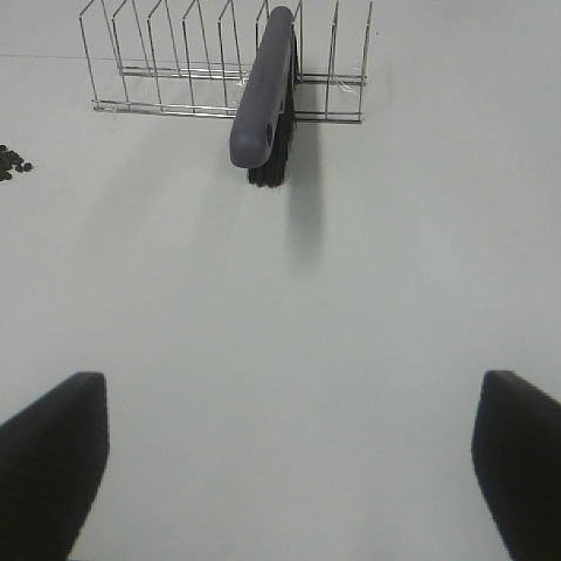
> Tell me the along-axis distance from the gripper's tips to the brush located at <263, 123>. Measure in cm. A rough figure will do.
I'd say 31 centimeters.
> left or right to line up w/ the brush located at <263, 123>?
I'd say left.
